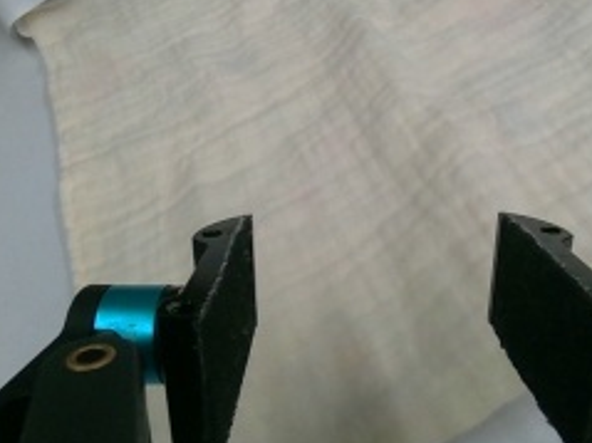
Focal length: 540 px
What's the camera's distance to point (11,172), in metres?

0.212 m

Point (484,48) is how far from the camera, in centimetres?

19.6 cm

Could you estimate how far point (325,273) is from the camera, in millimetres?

152 mm

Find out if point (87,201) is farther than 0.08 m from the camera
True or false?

true

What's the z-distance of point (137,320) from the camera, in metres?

0.075 m

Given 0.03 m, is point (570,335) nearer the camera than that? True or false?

false

